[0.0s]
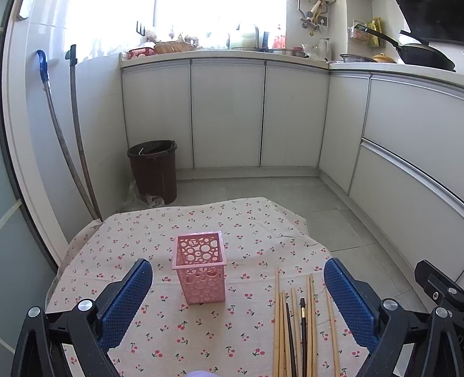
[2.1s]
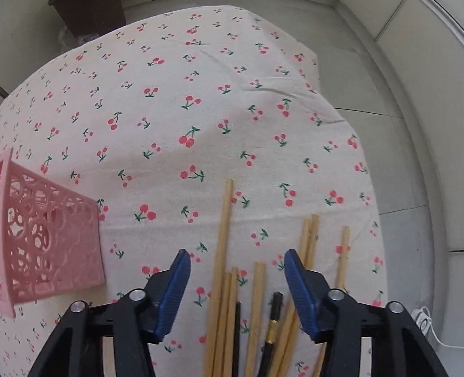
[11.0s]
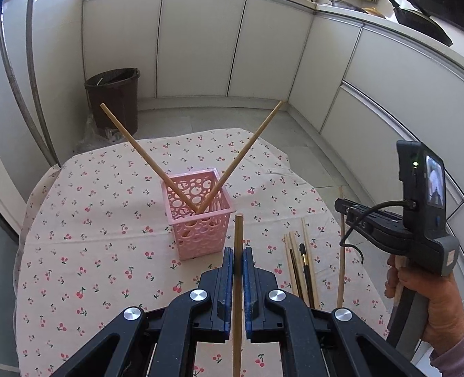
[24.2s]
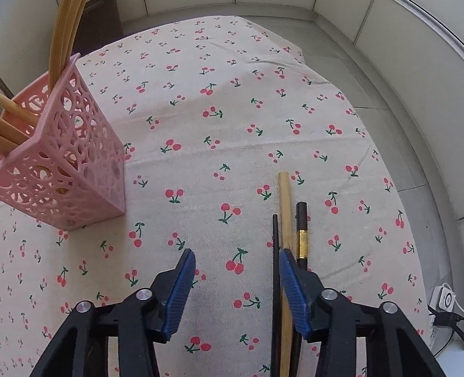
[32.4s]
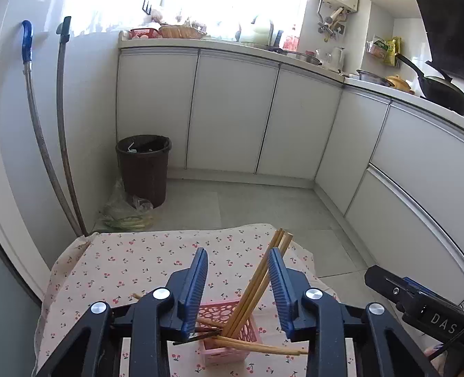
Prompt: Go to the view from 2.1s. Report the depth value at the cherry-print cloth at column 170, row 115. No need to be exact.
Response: 162 mm

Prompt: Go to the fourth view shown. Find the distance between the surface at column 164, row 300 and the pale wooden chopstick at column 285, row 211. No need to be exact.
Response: 103 mm

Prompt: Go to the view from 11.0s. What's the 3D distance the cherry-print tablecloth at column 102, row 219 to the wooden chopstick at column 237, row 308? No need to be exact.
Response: 298 mm

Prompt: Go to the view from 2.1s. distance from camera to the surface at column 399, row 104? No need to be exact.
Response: 516 mm

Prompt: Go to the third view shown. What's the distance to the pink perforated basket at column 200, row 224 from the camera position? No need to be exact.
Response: 240 mm

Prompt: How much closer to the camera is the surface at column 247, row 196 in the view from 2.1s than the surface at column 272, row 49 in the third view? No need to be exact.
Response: 822 mm

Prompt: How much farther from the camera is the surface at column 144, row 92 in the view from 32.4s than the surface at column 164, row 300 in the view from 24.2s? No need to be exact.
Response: 834 mm

